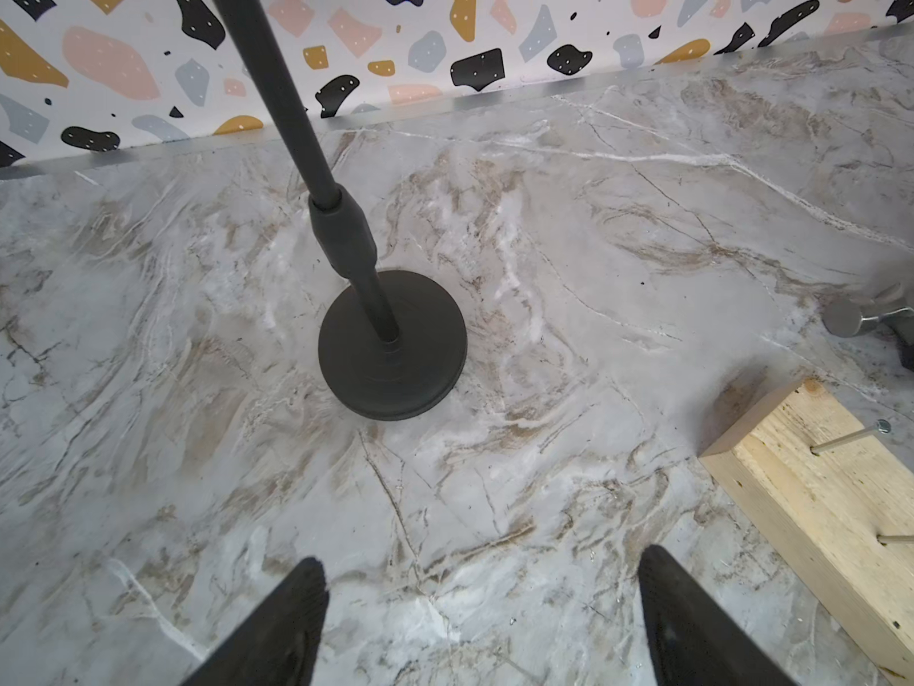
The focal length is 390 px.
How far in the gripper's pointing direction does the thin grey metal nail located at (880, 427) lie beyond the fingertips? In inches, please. 3.7 inches
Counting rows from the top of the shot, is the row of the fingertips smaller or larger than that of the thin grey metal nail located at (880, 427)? larger
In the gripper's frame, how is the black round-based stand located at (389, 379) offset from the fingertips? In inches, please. left by 2.2 inches / down by 2.0 inches / forward by 6.9 inches
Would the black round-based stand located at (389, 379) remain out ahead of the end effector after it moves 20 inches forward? no
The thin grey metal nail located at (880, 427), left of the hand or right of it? right
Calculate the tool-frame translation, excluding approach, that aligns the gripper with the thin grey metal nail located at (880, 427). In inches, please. right by 8.0 inches / down by 1.1 inches
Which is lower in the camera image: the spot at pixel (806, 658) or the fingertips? the spot at pixel (806, 658)
